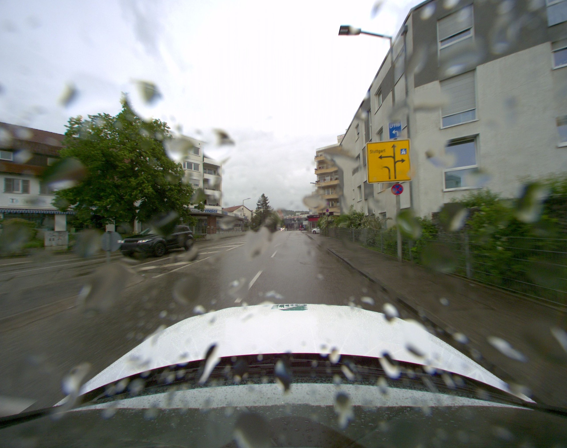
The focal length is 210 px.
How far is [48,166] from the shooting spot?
22929mm

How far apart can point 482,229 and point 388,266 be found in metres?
3.06

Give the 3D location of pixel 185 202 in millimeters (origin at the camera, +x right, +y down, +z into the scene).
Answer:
(-10120, -2186, 22133)

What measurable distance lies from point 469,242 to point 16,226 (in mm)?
25599

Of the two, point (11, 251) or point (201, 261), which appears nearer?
point (201, 261)

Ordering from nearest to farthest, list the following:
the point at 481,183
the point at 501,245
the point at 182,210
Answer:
the point at 501,245, the point at 481,183, the point at 182,210

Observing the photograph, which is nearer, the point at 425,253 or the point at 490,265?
the point at 490,265

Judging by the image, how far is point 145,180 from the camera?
18868 mm

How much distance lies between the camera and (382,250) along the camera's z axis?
995cm

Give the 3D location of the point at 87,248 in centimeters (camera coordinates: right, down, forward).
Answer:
(-1453, 179, 1611)

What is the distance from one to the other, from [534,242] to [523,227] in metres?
0.35

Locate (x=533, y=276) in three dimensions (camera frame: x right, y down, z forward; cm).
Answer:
(435, 90, 367)

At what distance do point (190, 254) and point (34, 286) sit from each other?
6471 mm

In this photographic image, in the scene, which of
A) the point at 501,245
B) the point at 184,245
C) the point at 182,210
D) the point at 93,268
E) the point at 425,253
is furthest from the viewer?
the point at 182,210

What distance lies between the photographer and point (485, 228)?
462 cm

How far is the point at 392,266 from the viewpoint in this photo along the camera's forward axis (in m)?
7.18

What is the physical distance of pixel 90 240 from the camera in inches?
702

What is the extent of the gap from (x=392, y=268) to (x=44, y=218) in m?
37.0

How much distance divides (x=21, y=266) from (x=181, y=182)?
13975 millimetres

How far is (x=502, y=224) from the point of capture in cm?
444

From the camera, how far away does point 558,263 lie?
11.7 feet

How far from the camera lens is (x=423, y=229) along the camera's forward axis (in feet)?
23.0
